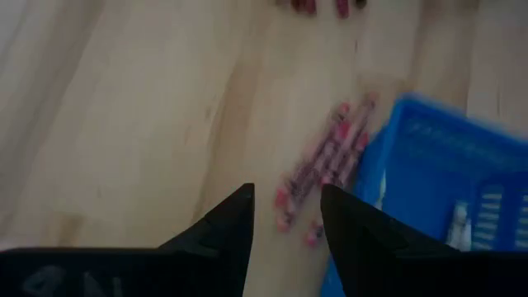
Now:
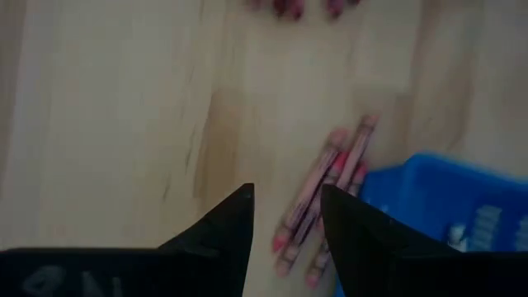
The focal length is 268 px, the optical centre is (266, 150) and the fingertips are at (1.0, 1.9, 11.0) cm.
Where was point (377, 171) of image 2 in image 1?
[376, 139]
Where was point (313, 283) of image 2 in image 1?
[311, 242]
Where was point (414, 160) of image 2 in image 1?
[398, 107]
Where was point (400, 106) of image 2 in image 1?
[399, 90]
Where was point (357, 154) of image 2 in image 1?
[358, 125]
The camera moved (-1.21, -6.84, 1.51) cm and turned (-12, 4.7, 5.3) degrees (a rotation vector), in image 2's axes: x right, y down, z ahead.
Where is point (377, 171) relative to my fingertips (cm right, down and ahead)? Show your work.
Match in image 1: (376, 139)
Lens distortion: small
With the camera's turn undone = (376, 139) rotated by (12, -4.7, -5.3) degrees = (350, 73)
Disparity in y = 73 − 171 = -98 px
Pixels from centre = 73 − 150 = -77 px
Depth = (focal length × move down − pixels from centre × move ahead) ÷ disparity = (268 × (-6.84) − (-77) × 1.51) ÷ (-98) = (-1833.12 − (-116.27)) ÷ (-98) = -1716.85 ÷ (-98) = 17.5 cm
Right of the camera = (x − centre x) × depth ÷ focal length = (377 − 266) × 17.5 ÷ 268 = 7.2 cm
Down from the camera = (y − centre y) × depth ÷ focal length = (171 − 150) × 17.5 ÷ 268 = 1.4 cm
From the fingertips = (right, down, depth) − fingertips = (7.2, 1.4, 17.5) − (1.0, 1.9, 11.0) = (6.2, -0.5, 6.5) cm
Is that point where the fingertips would close? no
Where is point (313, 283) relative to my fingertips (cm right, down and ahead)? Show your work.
Match in image 1: (311, 242)
Lens distortion: small
With the camera's turn undone = (311, 242) rotated by (12, -4.7, -5.3) degrees = (292, 179)
Disparity in y = 179 − 283 = -104 px
Pixels from centre = 179 − 150 = 29 px
Depth = (focal length × move down − pixels from centre × move ahead) ÷ disparity = (268 × (-6.84) − 29 × 1.51) ÷ (-104) = (-1833.12 − 43.79) ÷ (-104) = -1876.91 ÷ (-104) = 18.0 cm
Right of the camera = (x − centre x) × depth ÷ focal length = (313 − 266) × 18.0 ÷ 268 = 3.2 cm
Down from the camera = (y − centre y) × depth ÷ focal length = (283 − 150) × 18.0 ÷ 268 = 8.9 cm
From the fingertips = (right, down, depth) − fingertips = (3.2, 8.9, 18.0) − (1.0, 1.9, 11.0) = (2.2, 7.0, 7.0) cm
Is that point where the fingertips would close? no
